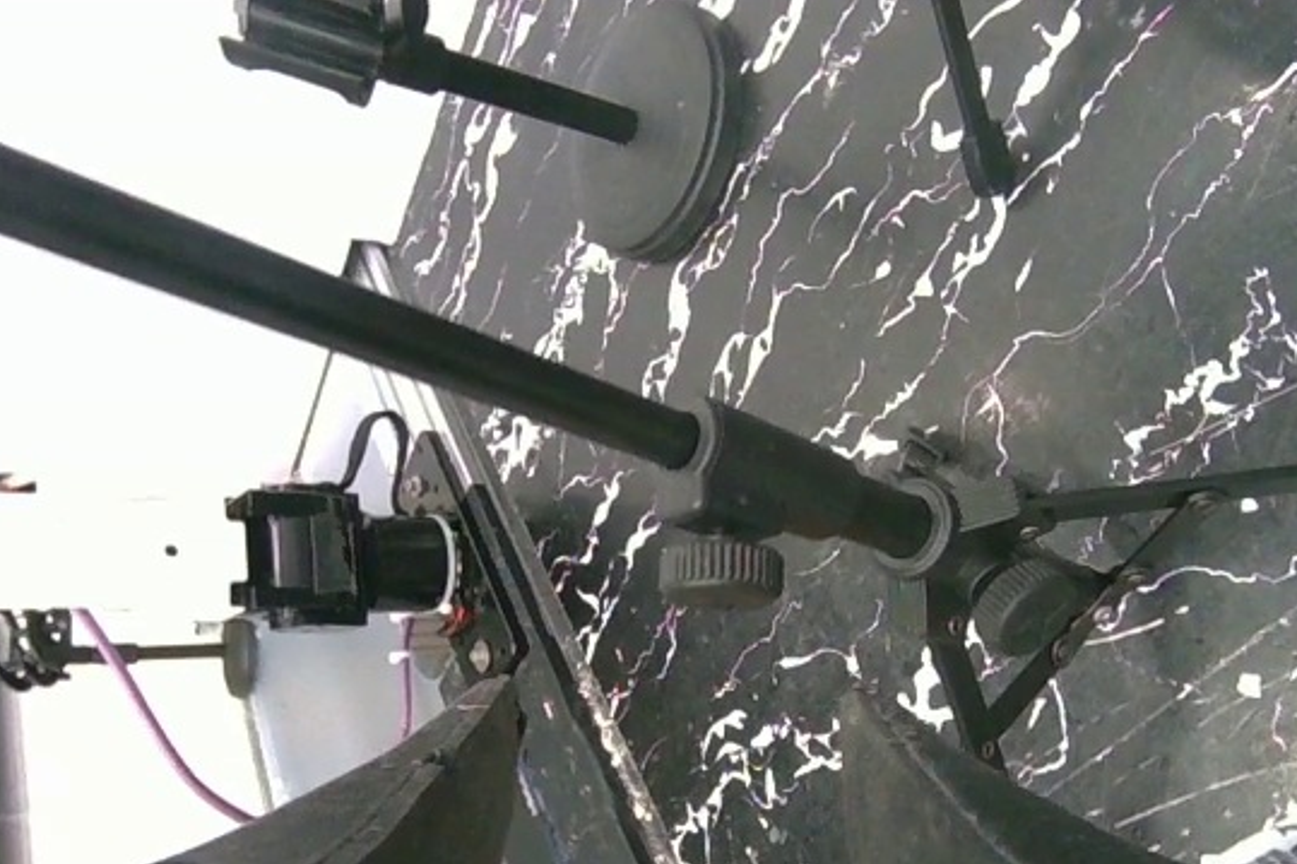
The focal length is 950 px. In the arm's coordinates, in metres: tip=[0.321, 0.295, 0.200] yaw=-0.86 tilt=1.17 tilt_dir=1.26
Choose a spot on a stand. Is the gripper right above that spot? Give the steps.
Stand: pixel (655, 119)
Going straight down, the gripper lands at: (1189, 662)
Offset right in the image: about -0.216 m
Offset up in the image: about 0.237 m
Image right, in the arm's axes = (cos(yaw), sin(yaw)) = (cos(-0.86), sin(-0.86)) = (0.652, -0.758)
Image up, in the arm's axes = (-sin(yaw), cos(yaw)) = (0.758, 0.652)
Move = offset right * image right + offset up * image up = -0.216 * (0.652, -0.758) + 0.237 * (0.758, 0.652) = (0.039, 0.318) m
Goal = tip + move = (0.321, 0.295) + (0.039, 0.318) = (0.360, 0.613) m
Length of the move = sqrt(0.039^2 + 0.318^2) = 0.320 m
Lined up (within 0.02 m)? 0.320 >= 0.02, so no
